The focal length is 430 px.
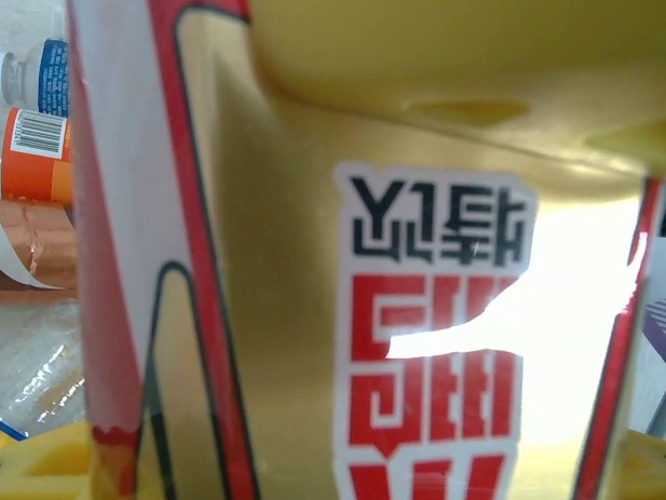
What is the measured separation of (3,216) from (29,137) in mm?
52

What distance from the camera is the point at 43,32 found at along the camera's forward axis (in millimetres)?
334

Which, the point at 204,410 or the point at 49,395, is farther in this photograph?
the point at 49,395

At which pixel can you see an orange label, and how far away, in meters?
(37, 156), 0.230 meters

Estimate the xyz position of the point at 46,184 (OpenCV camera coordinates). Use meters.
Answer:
(-0.162, -0.037, 0.235)

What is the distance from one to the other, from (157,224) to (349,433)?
3.4 cm

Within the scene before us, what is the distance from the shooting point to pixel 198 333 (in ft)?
0.162

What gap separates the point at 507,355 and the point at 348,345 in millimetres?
19

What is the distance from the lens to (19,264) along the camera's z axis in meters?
0.205

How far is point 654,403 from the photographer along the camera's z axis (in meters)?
0.482

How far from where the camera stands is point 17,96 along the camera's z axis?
26.2 cm

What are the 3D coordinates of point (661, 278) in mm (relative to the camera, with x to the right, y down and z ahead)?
(433, 37, 563)

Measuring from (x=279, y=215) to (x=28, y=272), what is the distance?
0.715 feet

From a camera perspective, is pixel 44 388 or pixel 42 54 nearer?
pixel 44 388

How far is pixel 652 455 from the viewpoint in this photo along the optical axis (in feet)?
0.210

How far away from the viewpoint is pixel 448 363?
0.051m

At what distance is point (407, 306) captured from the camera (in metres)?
0.050

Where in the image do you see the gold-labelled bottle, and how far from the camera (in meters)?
(308,264), 0.049 meters

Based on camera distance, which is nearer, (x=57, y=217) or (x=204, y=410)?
(x=204, y=410)

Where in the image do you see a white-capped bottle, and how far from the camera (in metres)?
(34,73), 0.256 metres
